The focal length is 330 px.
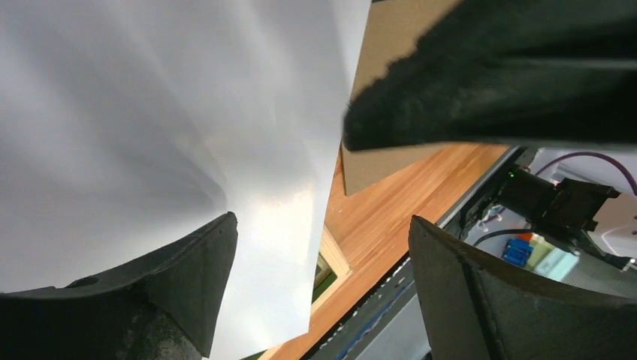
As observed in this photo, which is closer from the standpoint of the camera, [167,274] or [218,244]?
[167,274]

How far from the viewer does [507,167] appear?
0.477 m

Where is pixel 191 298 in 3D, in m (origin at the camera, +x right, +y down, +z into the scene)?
(-0.040, 0.035, 0.098)

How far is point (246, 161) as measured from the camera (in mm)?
163

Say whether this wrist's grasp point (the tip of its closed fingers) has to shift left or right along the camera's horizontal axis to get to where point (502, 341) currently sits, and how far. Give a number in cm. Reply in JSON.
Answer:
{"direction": "right", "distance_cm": 4.1}

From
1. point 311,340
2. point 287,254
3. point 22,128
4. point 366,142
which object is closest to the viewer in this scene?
point 366,142

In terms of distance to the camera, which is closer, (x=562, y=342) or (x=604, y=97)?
(x=562, y=342)

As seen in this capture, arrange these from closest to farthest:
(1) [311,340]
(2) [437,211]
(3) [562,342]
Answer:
(3) [562,342]
(1) [311,340]
(2) [437,211]

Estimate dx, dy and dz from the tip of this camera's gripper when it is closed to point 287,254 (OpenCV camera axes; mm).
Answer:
(-24, 31, 73)

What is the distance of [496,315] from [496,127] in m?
0.046

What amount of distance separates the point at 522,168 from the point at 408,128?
50.0cm

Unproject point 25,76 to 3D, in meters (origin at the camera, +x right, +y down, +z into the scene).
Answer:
(-0.094, -0.034, 0.101)

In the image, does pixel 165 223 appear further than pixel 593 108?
Yes

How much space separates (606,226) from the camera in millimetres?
366

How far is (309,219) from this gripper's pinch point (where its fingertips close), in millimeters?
65

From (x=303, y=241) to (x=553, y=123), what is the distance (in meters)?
0.169

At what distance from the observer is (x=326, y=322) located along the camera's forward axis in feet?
1.133

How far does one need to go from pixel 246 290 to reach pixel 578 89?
0.673 ft

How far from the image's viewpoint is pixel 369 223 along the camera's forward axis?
0.301 m

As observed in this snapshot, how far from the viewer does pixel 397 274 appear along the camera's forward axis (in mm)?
413

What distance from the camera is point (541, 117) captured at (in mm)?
81

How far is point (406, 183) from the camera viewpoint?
310mm

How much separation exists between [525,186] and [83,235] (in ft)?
1.660

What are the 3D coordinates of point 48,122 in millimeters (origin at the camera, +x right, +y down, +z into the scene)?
(-95, -21, 111)

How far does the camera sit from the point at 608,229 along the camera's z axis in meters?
0.364

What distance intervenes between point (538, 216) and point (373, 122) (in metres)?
0.467

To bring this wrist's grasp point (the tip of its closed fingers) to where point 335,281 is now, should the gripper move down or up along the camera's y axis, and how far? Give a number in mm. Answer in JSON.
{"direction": "down", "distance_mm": 65}
